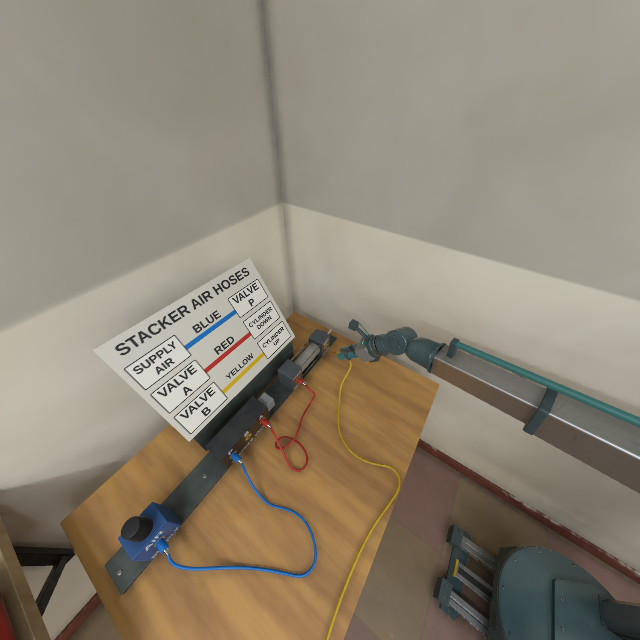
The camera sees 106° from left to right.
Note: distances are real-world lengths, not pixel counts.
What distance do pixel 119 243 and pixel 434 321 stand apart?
915 mm

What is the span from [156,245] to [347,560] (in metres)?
0.867

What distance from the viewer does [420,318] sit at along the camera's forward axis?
86.2cm

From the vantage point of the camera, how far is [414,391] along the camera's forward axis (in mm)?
824

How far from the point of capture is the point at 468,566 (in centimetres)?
104.2

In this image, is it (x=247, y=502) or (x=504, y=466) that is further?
(x=504, y=466)

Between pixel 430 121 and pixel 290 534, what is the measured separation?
99.5cm

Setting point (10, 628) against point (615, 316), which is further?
point (615, 316)

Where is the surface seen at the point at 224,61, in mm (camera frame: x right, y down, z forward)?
(-225, -610, 570)

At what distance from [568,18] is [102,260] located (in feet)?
3.084

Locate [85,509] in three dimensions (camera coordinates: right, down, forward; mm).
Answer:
(-580, 469, 597)

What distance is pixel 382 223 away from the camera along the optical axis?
0.736 metres

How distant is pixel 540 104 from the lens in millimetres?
437

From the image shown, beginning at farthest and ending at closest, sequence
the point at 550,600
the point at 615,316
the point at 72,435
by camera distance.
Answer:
the point at 550,600, the point at 72,435, the point at 615,316

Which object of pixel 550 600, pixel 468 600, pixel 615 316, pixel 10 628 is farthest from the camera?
pixel 468 600

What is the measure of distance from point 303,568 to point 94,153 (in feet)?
3.096

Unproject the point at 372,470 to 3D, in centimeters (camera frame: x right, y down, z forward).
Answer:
(14.3, 41.0, 65.9)

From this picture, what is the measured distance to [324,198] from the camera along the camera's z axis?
799 mm

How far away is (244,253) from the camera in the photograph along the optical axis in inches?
33.87

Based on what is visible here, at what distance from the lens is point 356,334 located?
1120 millimetres

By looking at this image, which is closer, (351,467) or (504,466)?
(351,467)

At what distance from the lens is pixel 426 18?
454 mm

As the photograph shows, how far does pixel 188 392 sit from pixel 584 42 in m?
0.987
